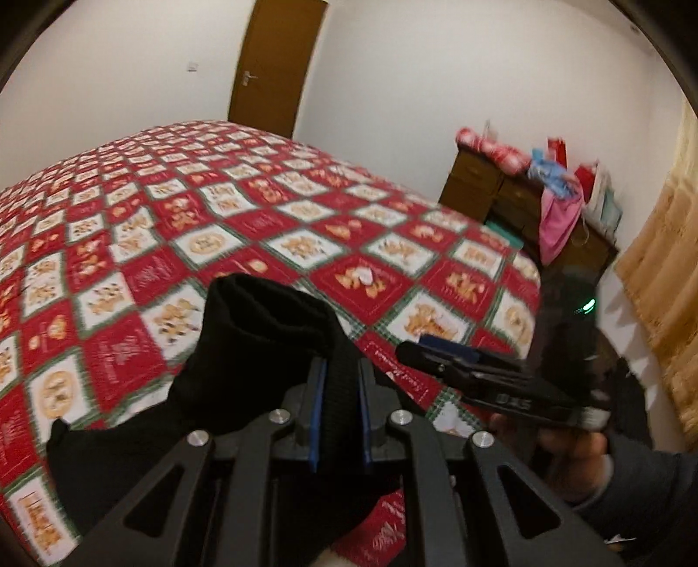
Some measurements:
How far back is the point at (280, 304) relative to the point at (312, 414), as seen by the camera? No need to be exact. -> approx. 65 mm
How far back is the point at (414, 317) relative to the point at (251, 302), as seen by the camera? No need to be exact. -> approx. 155 mm
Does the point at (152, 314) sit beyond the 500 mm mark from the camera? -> no
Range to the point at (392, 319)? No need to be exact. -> approx. 288 mm
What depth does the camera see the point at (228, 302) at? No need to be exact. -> approx. 135 mm
